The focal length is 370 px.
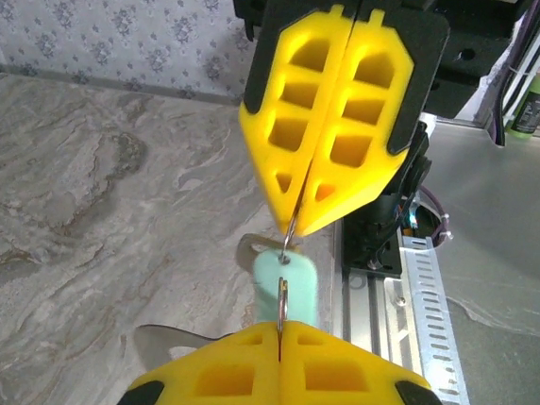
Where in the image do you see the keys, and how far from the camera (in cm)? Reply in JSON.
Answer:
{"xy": [298, 284], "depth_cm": 11.3}

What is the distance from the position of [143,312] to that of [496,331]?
0.37 meters

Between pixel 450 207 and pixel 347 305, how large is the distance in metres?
0.24

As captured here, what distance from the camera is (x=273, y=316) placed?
0.362 feet

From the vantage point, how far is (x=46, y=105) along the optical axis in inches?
25.24

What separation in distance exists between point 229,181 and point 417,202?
0.891ft

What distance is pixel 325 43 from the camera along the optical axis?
107 mm

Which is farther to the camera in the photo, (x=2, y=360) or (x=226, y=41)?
(x=226, y=41)

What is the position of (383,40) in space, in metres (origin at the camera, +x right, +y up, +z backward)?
(0.032, 0.045, -0.103)

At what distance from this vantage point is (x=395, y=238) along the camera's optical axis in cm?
46.8

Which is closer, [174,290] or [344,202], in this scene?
[344,202]

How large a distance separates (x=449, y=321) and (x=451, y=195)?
220 millimetres

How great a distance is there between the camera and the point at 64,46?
746 mm

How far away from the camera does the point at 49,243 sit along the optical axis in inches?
16.82

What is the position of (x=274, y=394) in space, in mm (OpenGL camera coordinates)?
(1, -31, -60)

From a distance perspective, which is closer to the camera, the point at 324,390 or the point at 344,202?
the point at 324,390

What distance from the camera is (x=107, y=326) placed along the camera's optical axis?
1.183 ft

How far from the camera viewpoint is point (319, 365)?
71mm

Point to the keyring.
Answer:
(284, 298)
